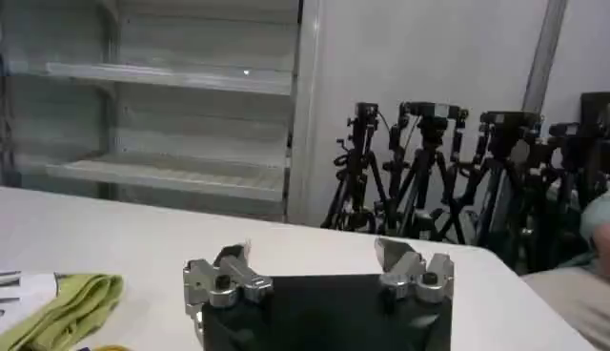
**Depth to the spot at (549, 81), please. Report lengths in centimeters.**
147.6

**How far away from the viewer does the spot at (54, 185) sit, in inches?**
48.5

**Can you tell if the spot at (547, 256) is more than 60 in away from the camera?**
no

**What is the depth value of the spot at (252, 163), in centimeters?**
146.5

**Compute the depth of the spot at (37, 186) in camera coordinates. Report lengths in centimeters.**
115.7

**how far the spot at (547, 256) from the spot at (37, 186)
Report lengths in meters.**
1.836

